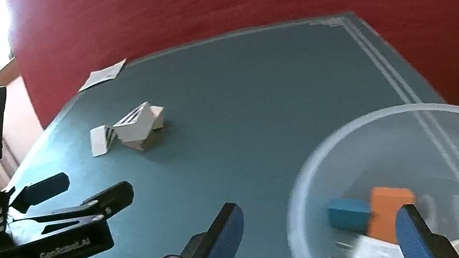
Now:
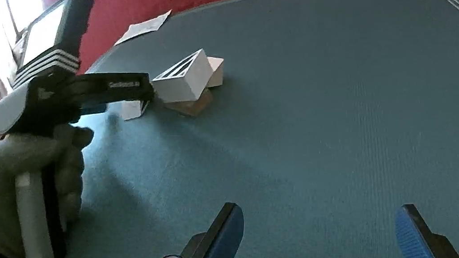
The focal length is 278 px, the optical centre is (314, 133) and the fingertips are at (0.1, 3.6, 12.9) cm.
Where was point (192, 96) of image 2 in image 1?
[142, 136]
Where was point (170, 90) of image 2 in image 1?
[126, 133]
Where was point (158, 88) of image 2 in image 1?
[118, 131]
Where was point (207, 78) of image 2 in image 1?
[151, 122]
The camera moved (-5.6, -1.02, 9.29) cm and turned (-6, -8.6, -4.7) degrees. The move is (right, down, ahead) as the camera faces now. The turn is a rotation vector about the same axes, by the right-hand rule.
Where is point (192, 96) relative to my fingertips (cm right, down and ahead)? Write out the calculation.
Match in image 1: (142, 136)
Lens distortion: too large to triangulate
Estimated depth ≈ 24.1 cm
Right of the camera ≈ -11.5 cm
Down from the camera ≈ -3.5 cm
From the fingertips = (right, down, depth) - fingertips = (-11.5, -3.5, 24.1) - (0.1, 3.6, 12.9) = (-11.6, -7.1, 11.2) cm
Is that point where the fingertips would close? no
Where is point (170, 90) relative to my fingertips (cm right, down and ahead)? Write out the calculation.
Match in image 1: (126, 133)
Lens distortion: too large to triangulate
Estimated depth ≈ 23.5 cm
Right of the camera ≈ -13.7 cm
Down from the camera ≈ -4.0 cm
From the fingertips = (right, down, depth) - fingertips = (-13.7, -4.0, 23.5) - (0.1, 3.6, 12.9) = (-13.8, -7.6, 10.6) cm
Is that point where the fingertips would close? no
